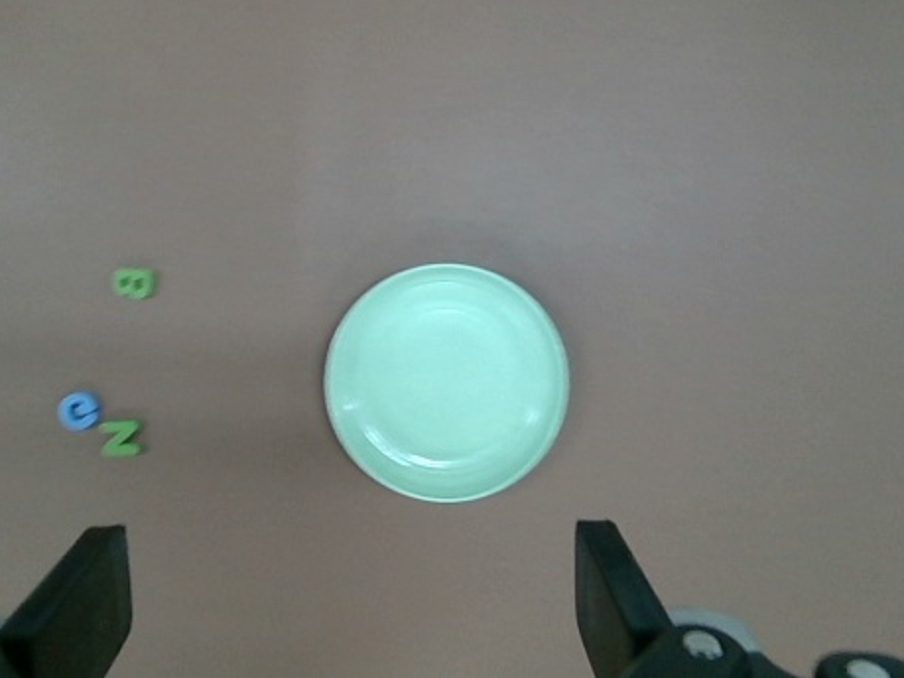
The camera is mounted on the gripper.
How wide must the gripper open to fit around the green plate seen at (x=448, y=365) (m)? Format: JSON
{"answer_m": 0.201}
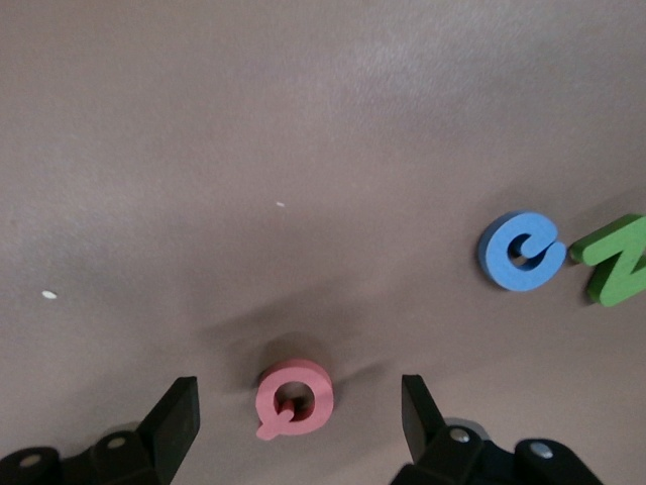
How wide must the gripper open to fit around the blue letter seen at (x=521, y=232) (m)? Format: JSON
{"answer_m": 0.032}
